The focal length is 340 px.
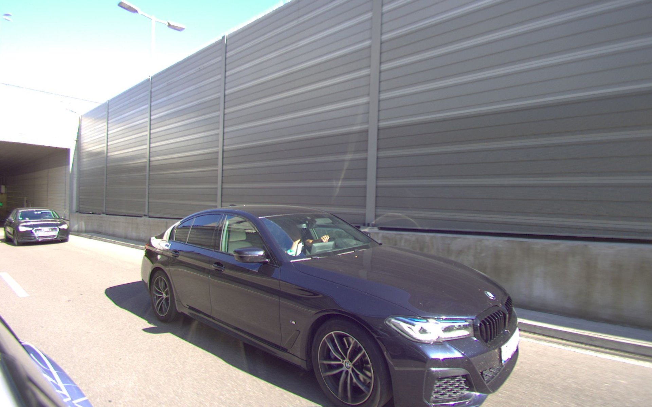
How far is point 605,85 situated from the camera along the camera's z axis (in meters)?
3.93

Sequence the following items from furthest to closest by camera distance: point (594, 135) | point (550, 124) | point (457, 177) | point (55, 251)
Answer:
point (55, 251)
point (457, 177)
point (550, 124)
point (594, 135)

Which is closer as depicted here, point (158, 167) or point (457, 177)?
point (457, 177)

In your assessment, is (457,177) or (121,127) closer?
(457,177)

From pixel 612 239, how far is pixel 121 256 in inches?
436

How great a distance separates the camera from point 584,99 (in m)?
4.02

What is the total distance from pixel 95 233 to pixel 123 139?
5.06 metres

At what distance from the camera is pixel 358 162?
6240 mm

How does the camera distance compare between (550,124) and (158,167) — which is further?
(158,167)

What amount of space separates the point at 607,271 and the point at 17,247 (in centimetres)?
1721

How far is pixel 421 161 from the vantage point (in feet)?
17.8

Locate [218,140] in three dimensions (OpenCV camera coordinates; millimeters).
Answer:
(-2820, -1662, 9370)

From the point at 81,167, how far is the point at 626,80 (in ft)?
74.3

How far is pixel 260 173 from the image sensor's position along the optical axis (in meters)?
8.12

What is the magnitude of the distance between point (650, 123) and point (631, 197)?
31.2 inches

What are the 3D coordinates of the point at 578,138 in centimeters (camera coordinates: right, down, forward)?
(308, -74, 406)

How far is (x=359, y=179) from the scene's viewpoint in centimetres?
619

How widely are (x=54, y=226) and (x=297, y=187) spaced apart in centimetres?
1272

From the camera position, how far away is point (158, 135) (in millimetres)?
12001

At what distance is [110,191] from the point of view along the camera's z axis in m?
15.5

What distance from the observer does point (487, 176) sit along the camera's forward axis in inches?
187

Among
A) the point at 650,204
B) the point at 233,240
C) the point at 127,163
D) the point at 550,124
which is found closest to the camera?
the point at 650,204

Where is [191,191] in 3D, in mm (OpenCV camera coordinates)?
(-3947, -320, 10344)
